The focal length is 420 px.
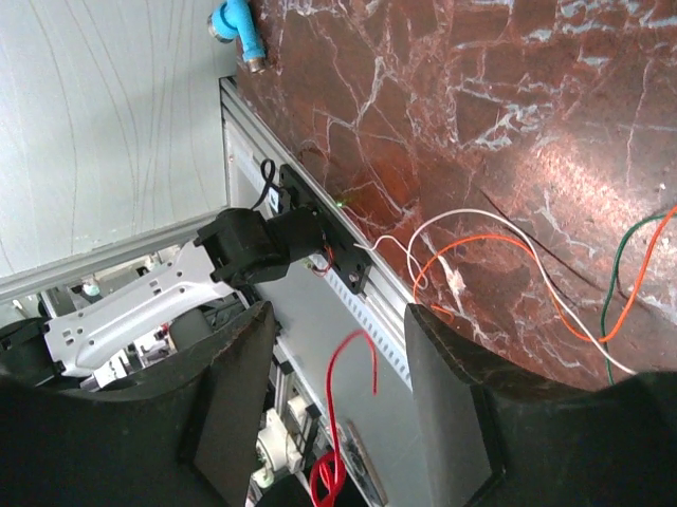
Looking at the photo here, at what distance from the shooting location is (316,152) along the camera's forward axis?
19.39 inches

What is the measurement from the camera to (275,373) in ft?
3.028

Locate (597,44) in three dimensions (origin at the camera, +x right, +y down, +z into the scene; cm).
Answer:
(13.4, -11.1, 21.5)

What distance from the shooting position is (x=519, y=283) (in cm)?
31.3

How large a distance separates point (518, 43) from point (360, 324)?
1.266 feet

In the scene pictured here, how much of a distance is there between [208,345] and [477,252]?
0.919 feet

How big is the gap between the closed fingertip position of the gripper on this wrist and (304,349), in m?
0.669

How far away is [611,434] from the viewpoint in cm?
3.6

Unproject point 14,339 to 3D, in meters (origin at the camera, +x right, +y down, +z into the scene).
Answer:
(-0.338, 0.086, 0.424)

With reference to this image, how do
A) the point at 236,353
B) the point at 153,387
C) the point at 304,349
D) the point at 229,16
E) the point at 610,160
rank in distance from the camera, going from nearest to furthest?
the point at 153,387, the point at 236,353, the point at 610,160, the point at 229,16, the point at 304,349

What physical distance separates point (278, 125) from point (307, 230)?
15.6 centimetres

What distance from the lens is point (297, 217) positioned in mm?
501

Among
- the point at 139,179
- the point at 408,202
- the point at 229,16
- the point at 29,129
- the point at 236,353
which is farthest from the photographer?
the point at 139,179

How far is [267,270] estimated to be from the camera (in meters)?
0.448

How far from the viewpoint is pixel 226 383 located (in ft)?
0.263

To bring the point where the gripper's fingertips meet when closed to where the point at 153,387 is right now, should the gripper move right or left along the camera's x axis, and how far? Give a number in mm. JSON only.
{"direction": "left", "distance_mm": 25}

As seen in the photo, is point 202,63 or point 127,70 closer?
point 127,70

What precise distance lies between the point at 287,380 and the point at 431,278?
0.600 metres

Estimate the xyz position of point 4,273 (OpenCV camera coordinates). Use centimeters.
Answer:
(-55.7, 2.7, 68.0)

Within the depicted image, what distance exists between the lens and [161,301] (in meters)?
0.429

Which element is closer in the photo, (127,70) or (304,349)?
(127,70)

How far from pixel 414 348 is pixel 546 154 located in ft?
0.665

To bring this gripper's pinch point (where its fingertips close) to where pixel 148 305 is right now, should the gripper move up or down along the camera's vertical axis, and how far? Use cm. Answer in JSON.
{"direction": "down", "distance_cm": 3.3}

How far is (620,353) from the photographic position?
0.871 ft

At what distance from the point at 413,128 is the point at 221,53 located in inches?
16.49

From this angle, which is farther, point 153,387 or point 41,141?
point 41,141

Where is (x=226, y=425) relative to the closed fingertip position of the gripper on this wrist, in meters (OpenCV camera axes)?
(-0.016, 0.015, -0.069)
